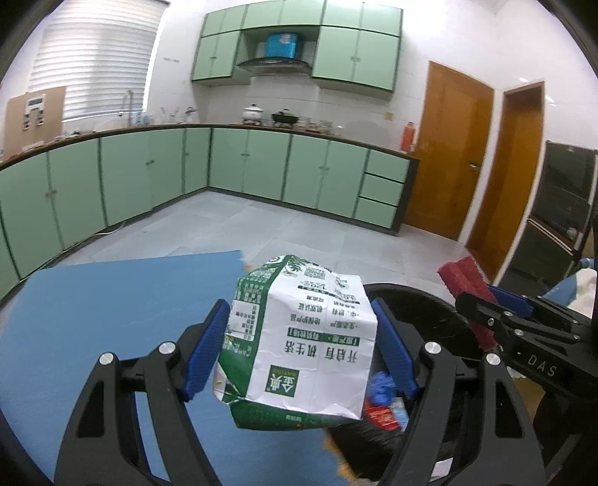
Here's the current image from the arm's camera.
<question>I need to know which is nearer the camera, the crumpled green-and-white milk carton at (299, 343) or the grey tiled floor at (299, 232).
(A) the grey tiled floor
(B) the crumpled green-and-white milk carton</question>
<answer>B</answer>
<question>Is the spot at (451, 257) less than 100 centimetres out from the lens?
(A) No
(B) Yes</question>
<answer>A</answer>
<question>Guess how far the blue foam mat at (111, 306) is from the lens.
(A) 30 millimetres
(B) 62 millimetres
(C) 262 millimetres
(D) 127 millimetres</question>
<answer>C</answer>
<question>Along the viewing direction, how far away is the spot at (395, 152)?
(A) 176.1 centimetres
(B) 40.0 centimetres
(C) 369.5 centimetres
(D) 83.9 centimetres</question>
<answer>A</answer>
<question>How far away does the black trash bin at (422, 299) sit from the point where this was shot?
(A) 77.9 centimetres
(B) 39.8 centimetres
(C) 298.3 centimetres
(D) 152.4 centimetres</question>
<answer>B</answer>
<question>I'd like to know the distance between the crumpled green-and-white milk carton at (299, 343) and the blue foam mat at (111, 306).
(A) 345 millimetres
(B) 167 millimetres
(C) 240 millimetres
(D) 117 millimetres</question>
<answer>A</answer>
